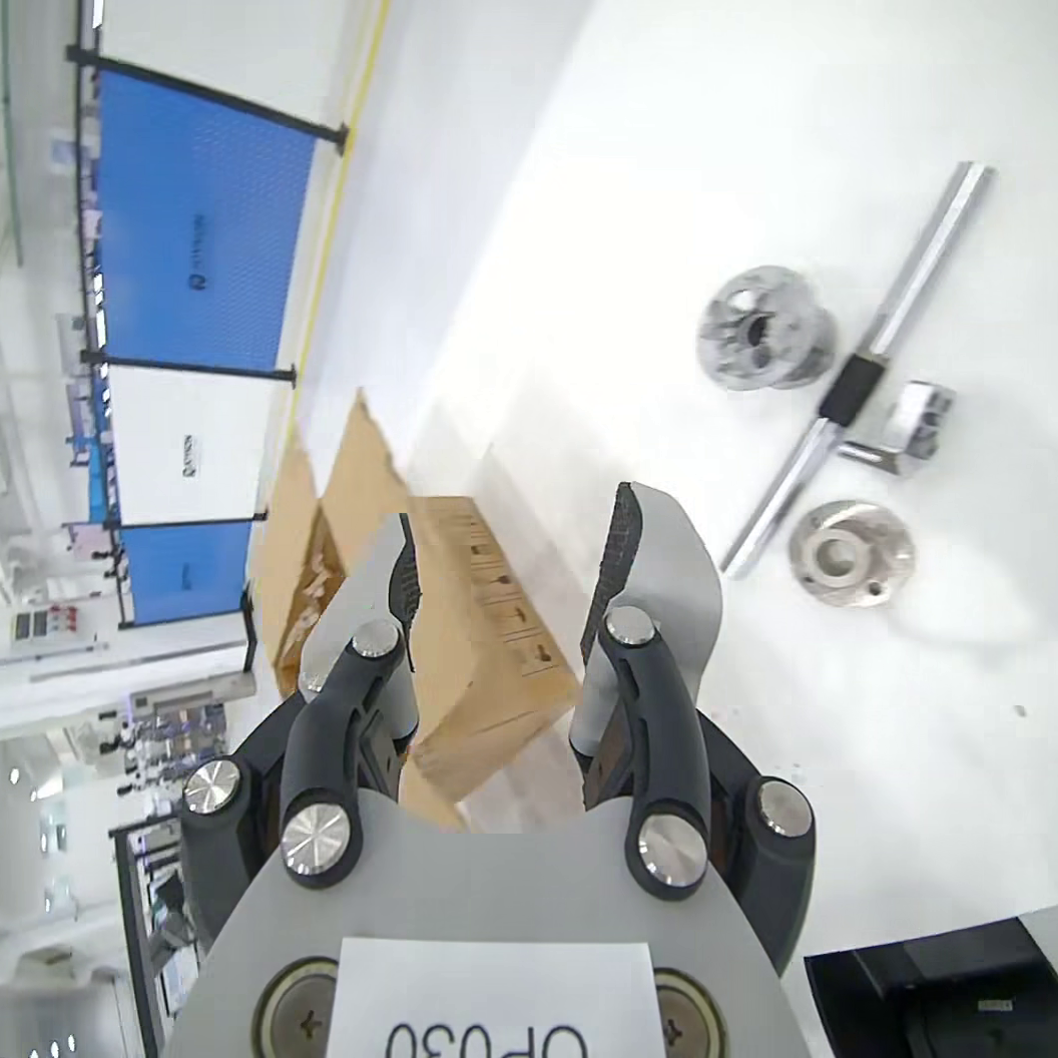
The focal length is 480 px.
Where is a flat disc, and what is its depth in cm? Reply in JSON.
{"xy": [853, 551], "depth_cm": 23.1}
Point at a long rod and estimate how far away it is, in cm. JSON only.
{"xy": [858, 387], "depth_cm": 22.5}
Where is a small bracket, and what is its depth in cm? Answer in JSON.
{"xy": [917, 414], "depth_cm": 20.0}
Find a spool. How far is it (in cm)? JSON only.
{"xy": [765, 327], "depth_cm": 22.2}
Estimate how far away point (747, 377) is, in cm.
23.1
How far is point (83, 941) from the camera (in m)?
4.43
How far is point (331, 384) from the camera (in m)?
2.72
